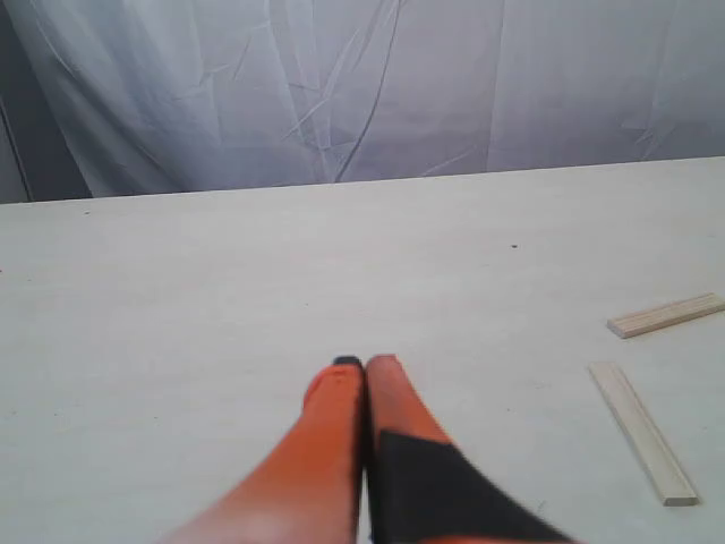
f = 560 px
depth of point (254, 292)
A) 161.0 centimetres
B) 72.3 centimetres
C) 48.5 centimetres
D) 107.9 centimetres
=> C) 48.5 centimetres
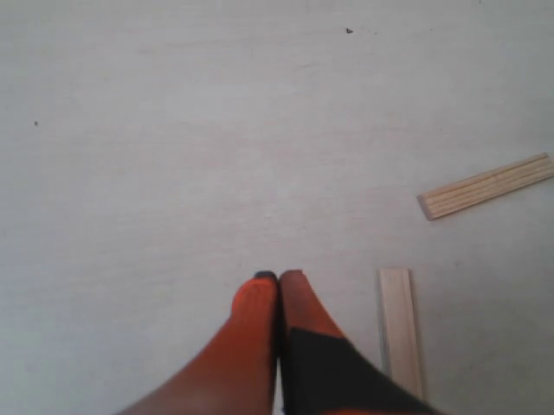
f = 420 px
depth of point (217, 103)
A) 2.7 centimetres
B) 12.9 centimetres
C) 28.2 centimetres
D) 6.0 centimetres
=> C) 28.2 centimetres
